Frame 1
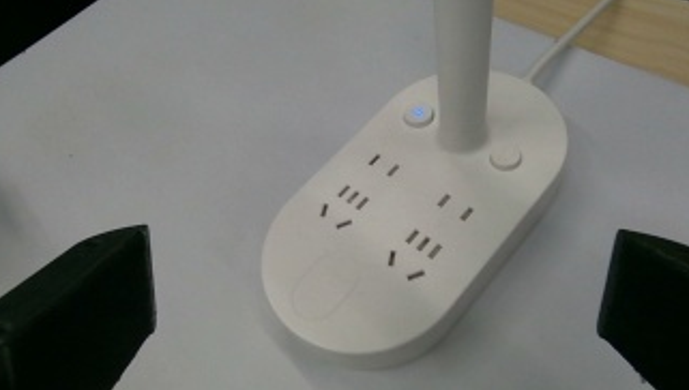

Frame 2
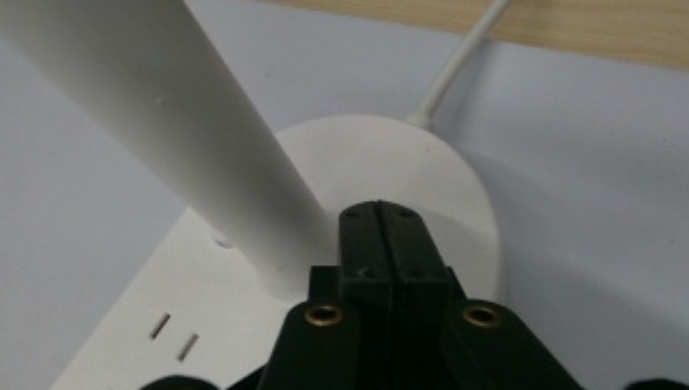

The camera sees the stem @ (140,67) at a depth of 63 mm.
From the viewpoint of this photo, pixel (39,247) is 210 mm away.
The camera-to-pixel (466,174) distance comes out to 125 mm.
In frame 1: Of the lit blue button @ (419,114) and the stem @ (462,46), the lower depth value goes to the stem.
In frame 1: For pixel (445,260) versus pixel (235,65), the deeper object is pixel (235,65).
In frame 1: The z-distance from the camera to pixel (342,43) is 348 mm.
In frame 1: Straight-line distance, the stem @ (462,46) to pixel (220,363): 187 mm.
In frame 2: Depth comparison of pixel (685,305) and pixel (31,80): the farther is pixel (31,80).
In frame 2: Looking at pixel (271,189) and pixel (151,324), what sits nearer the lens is pixel (271,189).
